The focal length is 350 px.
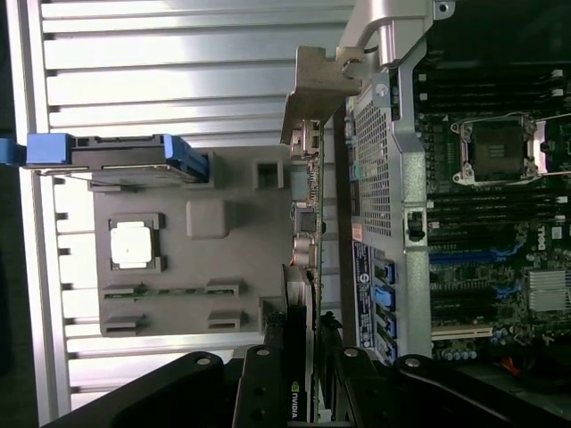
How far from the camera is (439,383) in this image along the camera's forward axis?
88 mm

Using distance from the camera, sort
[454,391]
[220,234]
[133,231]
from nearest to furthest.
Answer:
[454,391] → [220,234] → [133,231]

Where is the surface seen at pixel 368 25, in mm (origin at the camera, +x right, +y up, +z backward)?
(57, 133, -240)

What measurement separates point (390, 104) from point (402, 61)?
0.03 metres

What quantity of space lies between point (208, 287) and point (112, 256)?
10.8 cm

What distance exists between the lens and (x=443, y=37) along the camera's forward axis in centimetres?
29.8

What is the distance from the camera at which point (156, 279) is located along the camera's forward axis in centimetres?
39.1

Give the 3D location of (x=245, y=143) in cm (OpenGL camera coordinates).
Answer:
(-4.4, 8.5, -39.8)

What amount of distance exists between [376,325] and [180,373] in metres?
0.33

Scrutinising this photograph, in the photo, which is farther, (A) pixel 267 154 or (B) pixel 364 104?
(A) pixel 267 154

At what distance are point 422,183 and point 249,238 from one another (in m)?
0.21

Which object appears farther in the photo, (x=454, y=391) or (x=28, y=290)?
(x=28, y=290)

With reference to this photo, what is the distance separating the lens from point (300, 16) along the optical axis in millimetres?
394

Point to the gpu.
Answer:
(304, 223)

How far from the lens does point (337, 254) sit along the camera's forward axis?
15.92 inches

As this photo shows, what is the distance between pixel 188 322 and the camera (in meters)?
0.39

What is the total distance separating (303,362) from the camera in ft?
0.44

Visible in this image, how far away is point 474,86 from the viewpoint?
0.38 meters
